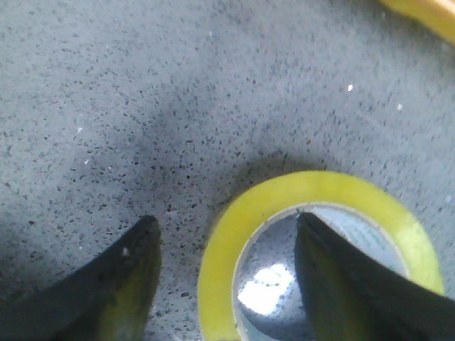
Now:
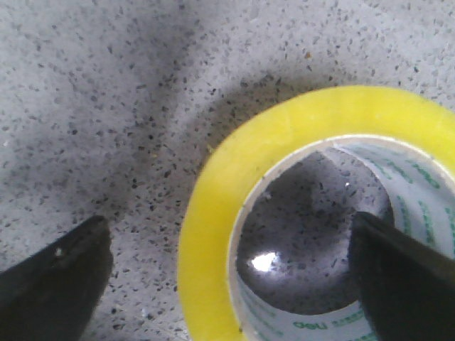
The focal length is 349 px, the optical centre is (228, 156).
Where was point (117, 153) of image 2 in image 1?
[162, 184]
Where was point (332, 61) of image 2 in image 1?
[325, 149]
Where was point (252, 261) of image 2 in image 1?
[244, 285]
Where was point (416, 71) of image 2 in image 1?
[385, 168]
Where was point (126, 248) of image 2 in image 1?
hidden
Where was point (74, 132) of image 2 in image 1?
[136, 163]
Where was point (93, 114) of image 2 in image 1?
[152, 153]
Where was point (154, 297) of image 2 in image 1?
[165, 298]
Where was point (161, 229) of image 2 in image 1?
[181, 245]
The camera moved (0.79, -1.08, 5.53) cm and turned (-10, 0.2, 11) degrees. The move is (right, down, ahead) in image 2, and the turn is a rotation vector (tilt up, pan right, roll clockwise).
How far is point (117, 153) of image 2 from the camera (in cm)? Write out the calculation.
Same point in image 1: (162, 184)
Lens distortion: small
With the camera's turn undone = (162, 184) rotated by (10, -0.2, -11) degrees = (162, 136)
Parallax in x = 162 - 117 = 45 px
Pixels from centre = 162 - 228 = -66 px
Depth = (focal length * move right - pixels from centre * move ahead) / parallax = (349 * 0.79 - (-66) * 5.53) / 45 = (275.71 - (-364.98)) / 45 = 640.69 / 45 = 14.2 cm
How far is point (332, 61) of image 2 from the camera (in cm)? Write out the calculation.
Same point in image 1: (325, 149)
Lens distortion: small
With the camera's turn undone = (325, 149) rotated by (10, -0.2, -11) degrees = (317, 69)
Parallax in x = 317 - 332 = -15 px
Pixels from centre = 317 - 228 = 89 px
Depth = (focal length * move right - pixels from centre * move ahead) / parallax = (349 * 0.79 - 89 * 5.53) / (-15) = (275.71 - 492.17) / (-15) = -216.46 / (-15) = 14.4 cm
